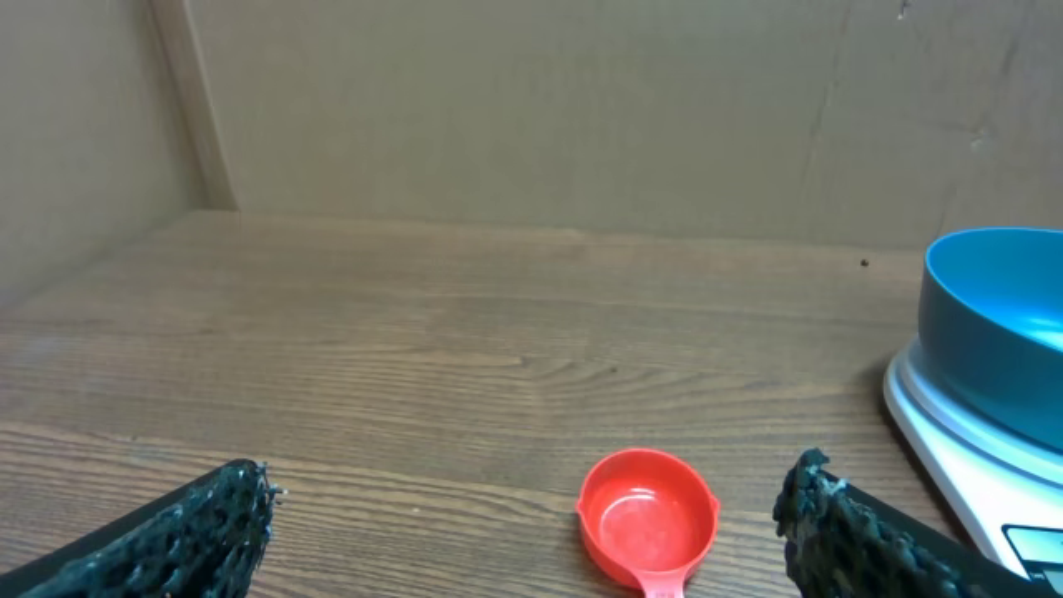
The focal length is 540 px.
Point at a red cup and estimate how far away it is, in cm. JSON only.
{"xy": [648, 507], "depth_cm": 27.9}
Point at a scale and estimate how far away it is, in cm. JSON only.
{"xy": [994, 472], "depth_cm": 28.0}
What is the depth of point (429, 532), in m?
0.284
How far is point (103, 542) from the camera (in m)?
0.063
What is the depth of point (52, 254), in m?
0.546
